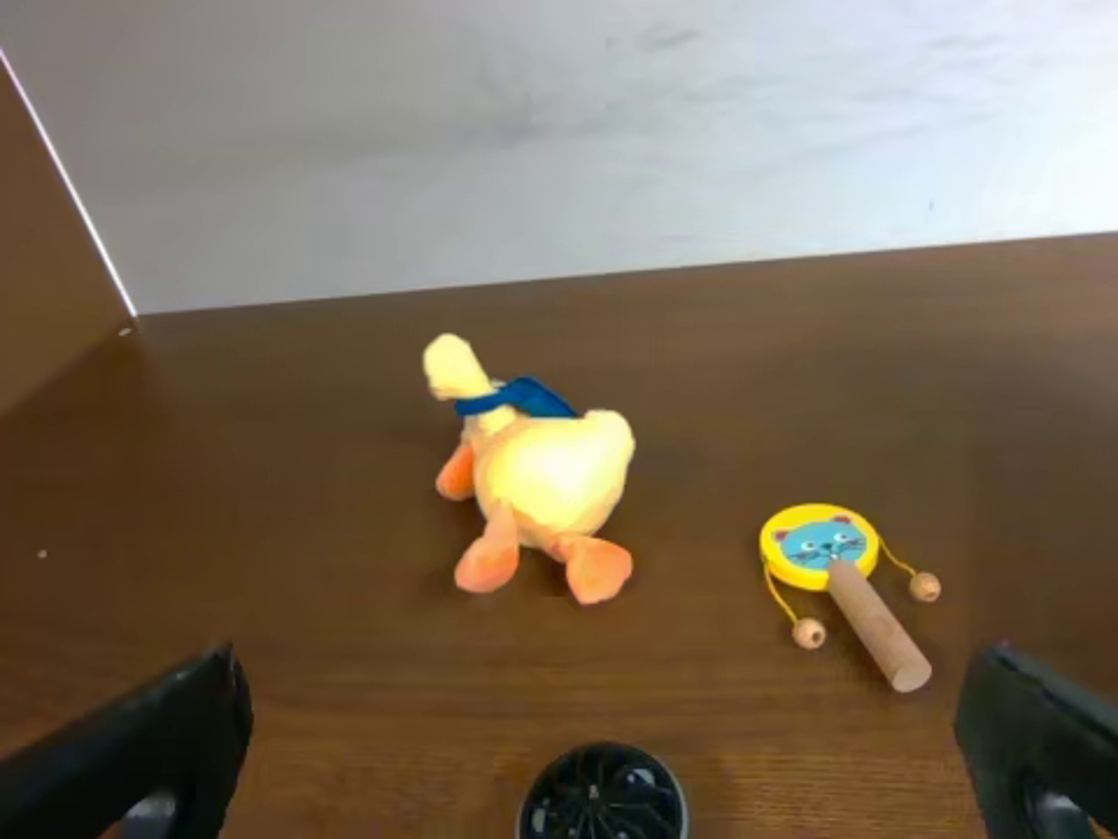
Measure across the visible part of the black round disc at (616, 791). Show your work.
Actual size ≈ 4.8 cm
Endpoints: (529, 791), (681, 791)
Apparent size = 681 − 529 = 152 px
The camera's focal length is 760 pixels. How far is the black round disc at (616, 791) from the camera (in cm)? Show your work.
Distance from the camera = focal length × actual size ÷ apparent size = 760 × 4.8 ÷ 152 = 24.0 cm
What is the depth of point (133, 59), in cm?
58.6
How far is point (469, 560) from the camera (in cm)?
30.7
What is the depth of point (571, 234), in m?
0.619
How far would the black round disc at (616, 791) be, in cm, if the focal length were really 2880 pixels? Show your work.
Distance from the camera = focal length × actual size ÷ apparent size = 2880 × 4.8 ÷ 152 = 90.9 cm
